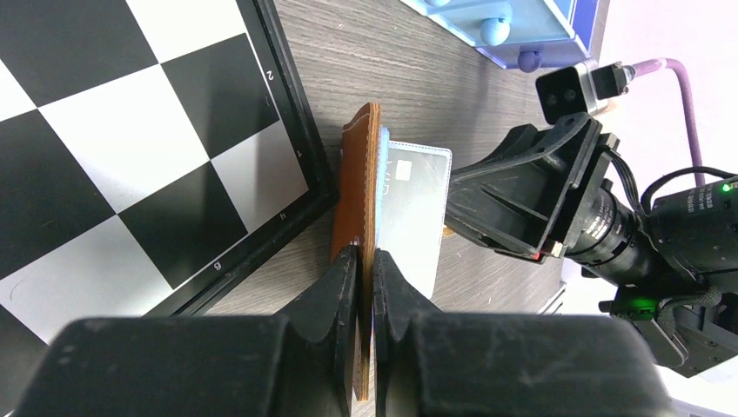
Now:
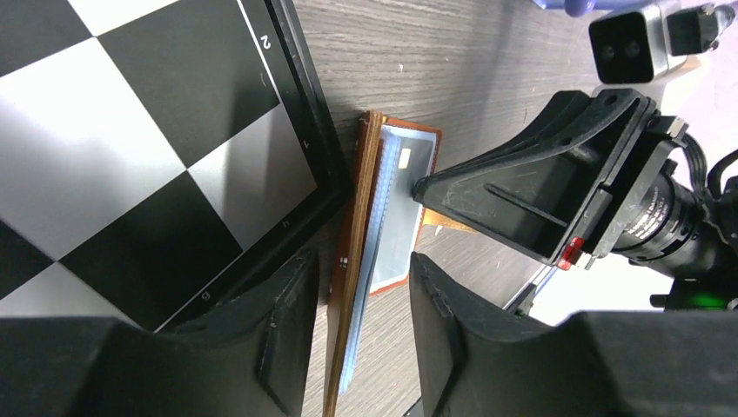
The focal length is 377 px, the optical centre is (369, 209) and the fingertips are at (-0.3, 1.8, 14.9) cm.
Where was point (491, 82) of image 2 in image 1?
[463, 126]
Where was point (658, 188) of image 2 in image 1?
[603, 196]
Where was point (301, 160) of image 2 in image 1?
[295, 166]
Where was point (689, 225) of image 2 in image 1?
[629, 231]
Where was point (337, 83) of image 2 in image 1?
[325, 116]
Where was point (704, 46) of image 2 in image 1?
[619, 90]
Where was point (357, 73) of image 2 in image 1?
[342, 109]
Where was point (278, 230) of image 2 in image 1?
[276, 221]
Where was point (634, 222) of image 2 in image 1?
[590, 224]
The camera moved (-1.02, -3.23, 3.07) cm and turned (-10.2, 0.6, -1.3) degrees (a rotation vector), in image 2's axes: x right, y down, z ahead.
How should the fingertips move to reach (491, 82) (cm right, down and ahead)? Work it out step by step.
Match in image 1: (463, 126)
Lens distortion: small
Without the rotation = (463, 126) rotated by (10.2, -0.6, 1.3) degrees = (467, 55)
Parallax in y = 55 - 82 = -27 px
Pixels from centre = 55 - 209 = -154 px
Depth = (focal length * move down - pixels from centre * move ahead) / parallax = (377 * (-3.23) - (-154) * 3.07) / (-27) = (-1217.71 - (-472.78)) / (-27) = -744.93 / (-27) = 27.6 cm
Right of the camera = (x - centre x) * depth / focal length = (491 - 369) * 27.6 / 377 = 8.9 cm
Down from the camera = (y - centre y) * depth / focal length = (82 - 209) * 27.6 / 377 = -9.3 cm
From the fingertips = (right, down, depth) - fingertips = (8.9, -9.3, 27.6) - (-0.3, 1.8, 14.9) = (9.2, -11.1, 12.7) cm
Would the fingertips close on that exact spot? no
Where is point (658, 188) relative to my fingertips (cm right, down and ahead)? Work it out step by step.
Match in image 1: (603, 196)
Lens distortion: small
Without the rotation = (603, 196) rotated by (10.2, -0.6, 1.3) degrees = (603, 133)
Parallax in x = 603 - 658 = -55 px
Pixels from centre = 603 - 369 = 234 px
Depth = (focal length * move right - pixels from centre * move ahead) / parallax = (377 * (-1.02) - 234 * 3.07) / (-55) = (-384.54 - 718.38) / (-55) = -1102.92 / (-55) = 20.1 cm
Right of the camera ≈ 15.7 cm
Down from the camera ≈ -1.1 cm
From the fingertips = (right, down, depth) - fingertips = (15.7, -1.1, 20.1) - (-0.3, 1.8, 14.9) = (16.0, -2.9, 5.2) cm
Would the fingertips close on that exact spot? no
